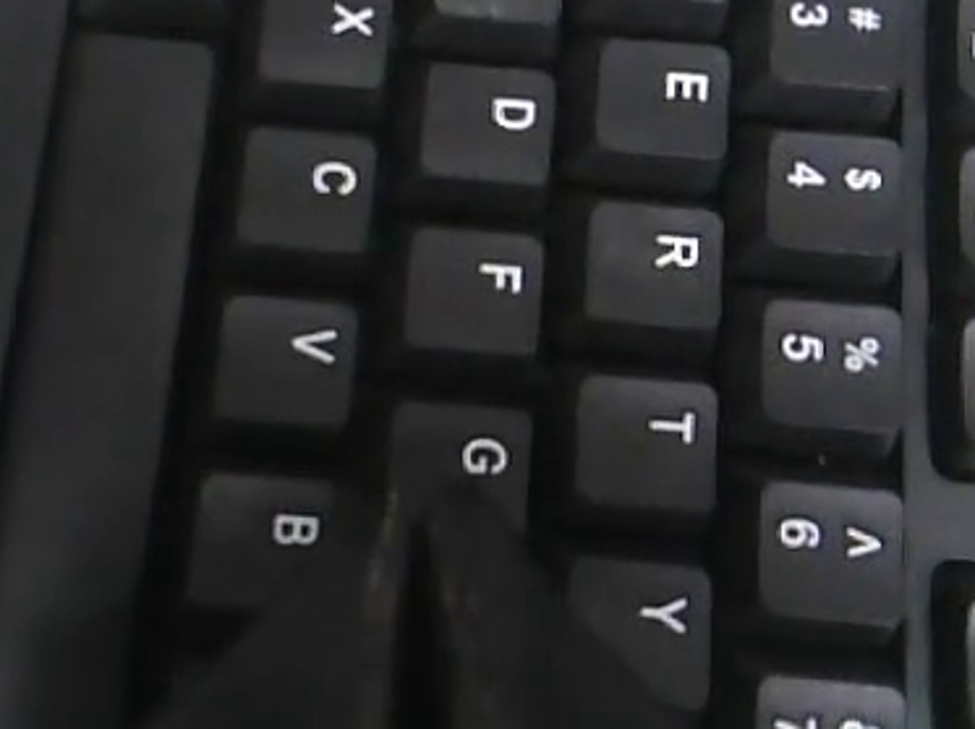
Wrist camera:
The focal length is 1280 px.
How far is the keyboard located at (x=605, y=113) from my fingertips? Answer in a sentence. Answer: The distance separating the keyboard located at (x=605, y=113) from the fingertips is 6.1 cm.
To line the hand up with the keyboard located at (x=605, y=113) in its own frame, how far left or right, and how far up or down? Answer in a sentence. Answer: It's 2.2 cm to the right and 4.1 cm up in the gripper's frame.
